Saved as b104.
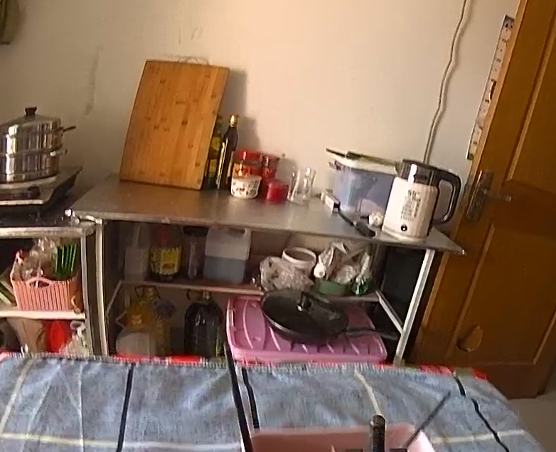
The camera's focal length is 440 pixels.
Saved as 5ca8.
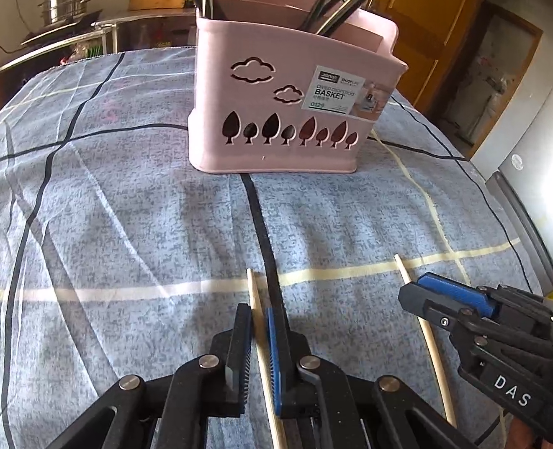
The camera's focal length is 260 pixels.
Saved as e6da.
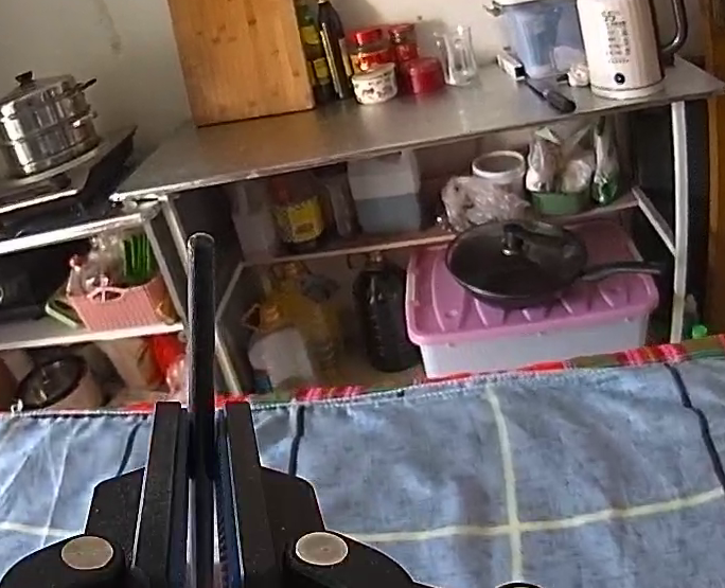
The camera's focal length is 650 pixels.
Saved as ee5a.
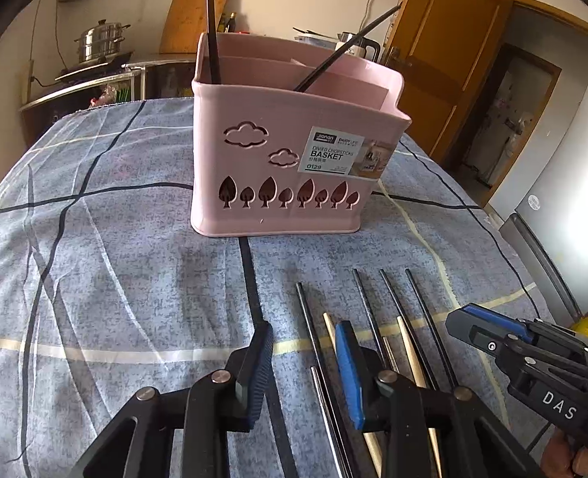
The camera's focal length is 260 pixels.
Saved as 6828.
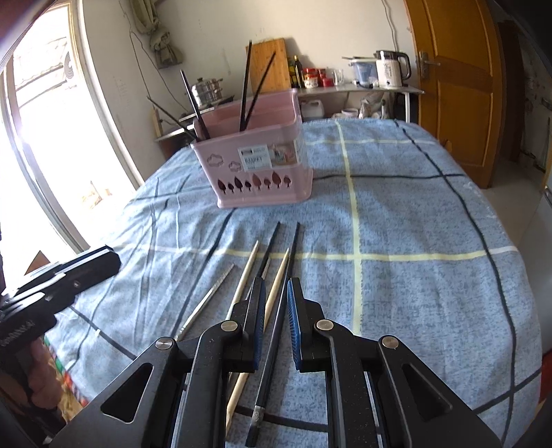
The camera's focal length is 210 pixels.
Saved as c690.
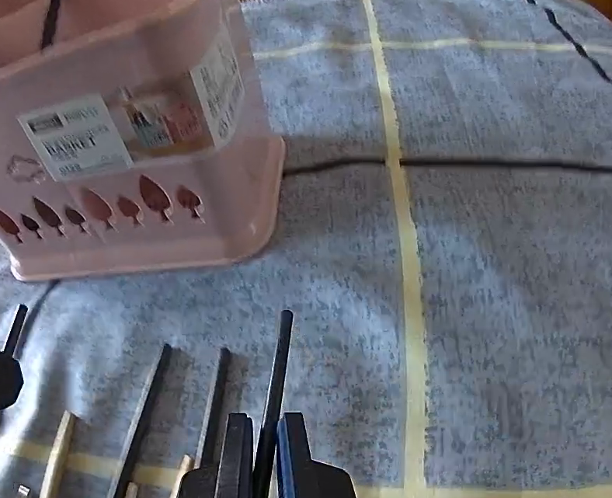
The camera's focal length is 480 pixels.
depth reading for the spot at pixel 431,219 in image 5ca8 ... 0.2 m
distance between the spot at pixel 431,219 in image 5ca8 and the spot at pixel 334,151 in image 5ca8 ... 0.1 m
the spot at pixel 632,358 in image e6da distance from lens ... 0.5 m
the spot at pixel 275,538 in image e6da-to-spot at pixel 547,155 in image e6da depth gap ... 1.3 m
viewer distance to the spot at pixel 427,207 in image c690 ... 0.2 m
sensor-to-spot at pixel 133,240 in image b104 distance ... 1.5 m
